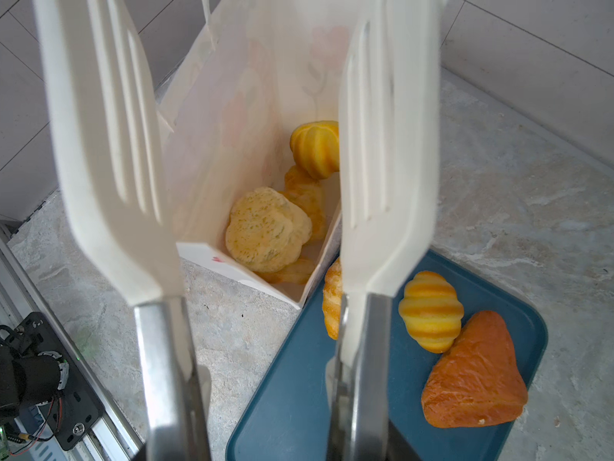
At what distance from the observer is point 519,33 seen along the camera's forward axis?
0.417 meters

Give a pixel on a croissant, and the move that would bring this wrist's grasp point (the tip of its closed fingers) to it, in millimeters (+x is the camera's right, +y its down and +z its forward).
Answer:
(332,308), offset (44, 38, 247)

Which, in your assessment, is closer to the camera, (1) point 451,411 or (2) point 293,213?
(2) point 293,213

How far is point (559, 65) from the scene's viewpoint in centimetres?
41.6

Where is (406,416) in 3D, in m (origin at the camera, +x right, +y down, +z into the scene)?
(0.123, 0.220, 0.335)

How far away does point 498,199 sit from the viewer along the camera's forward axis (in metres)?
0.421

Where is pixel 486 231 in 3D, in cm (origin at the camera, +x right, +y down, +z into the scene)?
(24.8, 0.4, 40.8)

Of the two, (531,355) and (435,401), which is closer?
(435,401)

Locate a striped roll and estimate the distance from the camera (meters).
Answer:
(431, 312), 0.325 meters

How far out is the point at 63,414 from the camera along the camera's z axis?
0.314 meters

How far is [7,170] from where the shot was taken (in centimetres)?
39.2

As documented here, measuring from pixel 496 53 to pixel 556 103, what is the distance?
108 millimetres

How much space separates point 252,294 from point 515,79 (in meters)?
0.499

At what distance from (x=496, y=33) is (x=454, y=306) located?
371 mm

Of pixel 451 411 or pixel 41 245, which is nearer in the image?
pixel 451 411

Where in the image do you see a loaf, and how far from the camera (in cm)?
(474, 383), 30.9 cm

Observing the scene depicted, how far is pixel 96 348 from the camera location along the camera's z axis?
351 mm

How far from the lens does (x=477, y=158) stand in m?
0.438

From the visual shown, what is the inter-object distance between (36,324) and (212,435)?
1.081ft

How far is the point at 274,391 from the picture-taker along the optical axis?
338 millimetres
